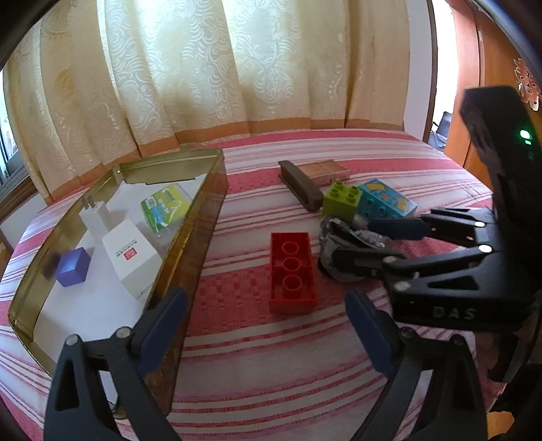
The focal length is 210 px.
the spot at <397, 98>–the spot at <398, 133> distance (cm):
11
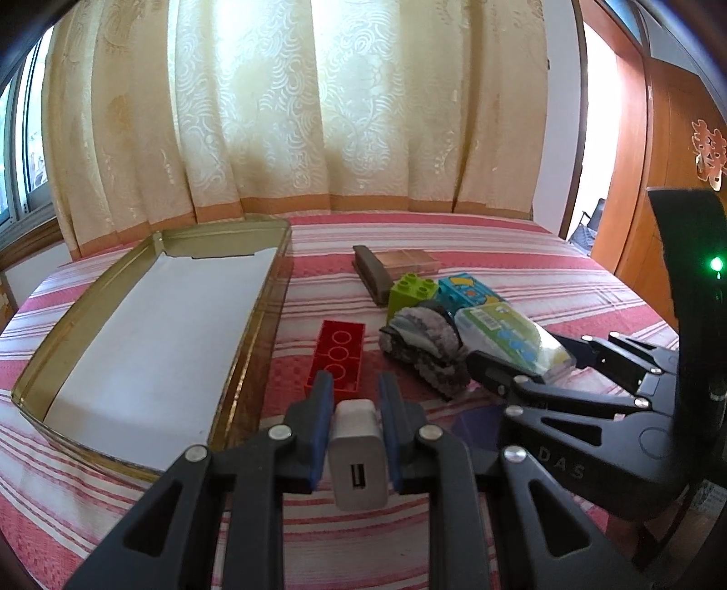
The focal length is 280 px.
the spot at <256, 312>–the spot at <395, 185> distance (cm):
41
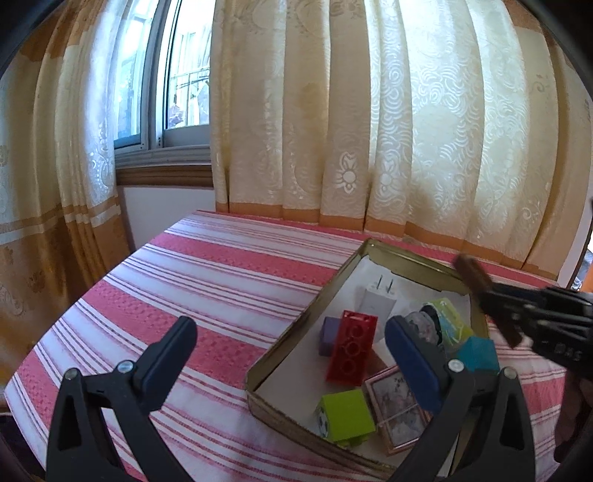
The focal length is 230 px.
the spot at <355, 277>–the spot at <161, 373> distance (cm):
28
